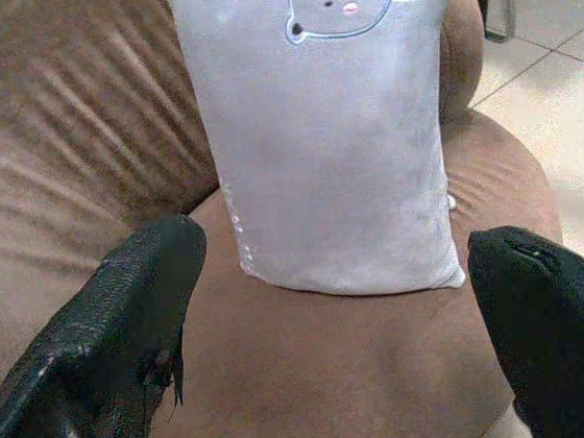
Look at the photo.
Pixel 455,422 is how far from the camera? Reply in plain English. As far as I can tell, pixel 455,422 is 0.442 metres from the camera.
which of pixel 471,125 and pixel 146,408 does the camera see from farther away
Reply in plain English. Of pixel 471,125 and pixel 146,408, the camera is farther from pixel 471,125.
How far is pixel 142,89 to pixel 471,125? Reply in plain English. A string stretched from pixel 142,89 to pixel 471,125 would measure 0.510 metres.
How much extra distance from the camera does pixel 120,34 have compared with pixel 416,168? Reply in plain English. In this image, pixel 120,34 is behind pixel 416,168 by roughly 0.159 metres.
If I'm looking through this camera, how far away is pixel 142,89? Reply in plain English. The distance between the lens and pixel 142,89 is 0.602 metres.
